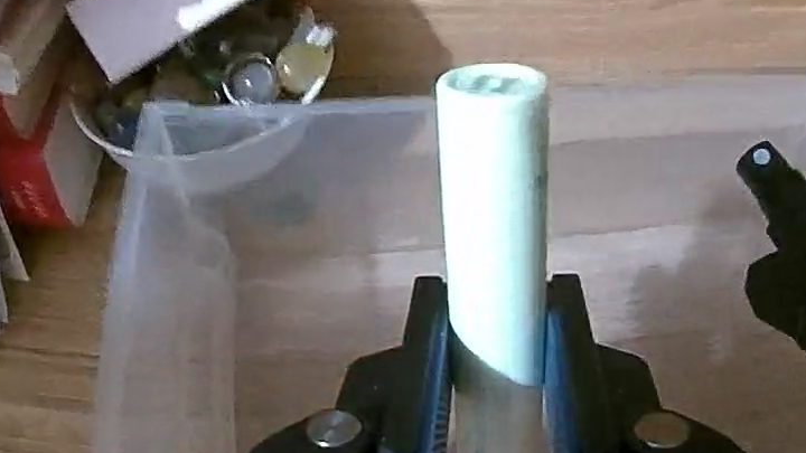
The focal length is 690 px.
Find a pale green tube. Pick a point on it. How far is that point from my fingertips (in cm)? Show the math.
Where the fingertips would meet: at (497, 304), depth ≈ 13.1 cm
Pale green tube: at (490, 105), depth ≈ 9.1 cm
Ahead = object depth - fingertip depth = 9.1 - 13.1 = -4.0 cm
Right of the fingertips ≈ -0.1 cm
Down from the fingertips ≈ -3.7 cm
Total distance = sqrt(ahead^2 + right^2 + down^2) = sqrt((-4.0)^2 + (-0.1)^2 + (-3.7)^2) = 5.4 cm
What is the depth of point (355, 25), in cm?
31.7
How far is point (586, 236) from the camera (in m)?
0.278
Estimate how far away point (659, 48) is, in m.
0.358
